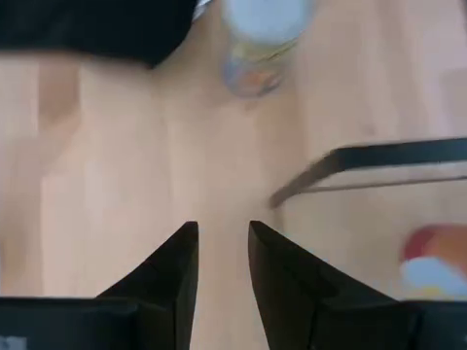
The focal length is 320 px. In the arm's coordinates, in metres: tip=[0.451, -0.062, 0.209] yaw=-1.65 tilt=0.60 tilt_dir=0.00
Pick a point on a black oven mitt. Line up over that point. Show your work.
Black oven mitt: at (127, 29)
Spot straight below the gripper: (215, 249)
Offset right in the picture ≈ -0.085 m
Offset up in the picture ≈ 0.217 m
Picture right, in the arm's axes = (cos(yaw), sin(yaw)) = (cos(-1.65), sin(-1.65)) = (-0.079, -0.997)
Picture up, in the arm's axes = (-sin(yaw), cos(yaw)) = (0.997, -0.079)
Move = offset right · picture right + offset up · picture up = -0.085 · (-0.079, -0.997) + 0.217 · (0.997, -0.079) = (0.223, 0.068) m
Goal = tip + move = (0.451, -0.062) + (0.223, 0.068) = (0.674, 0.006) m
Length of the move = √(0.223² + 0.068²) = 0.233 m
Lined up before moving (within 0.02 m)? 0.233 ≥ 0.02, so no
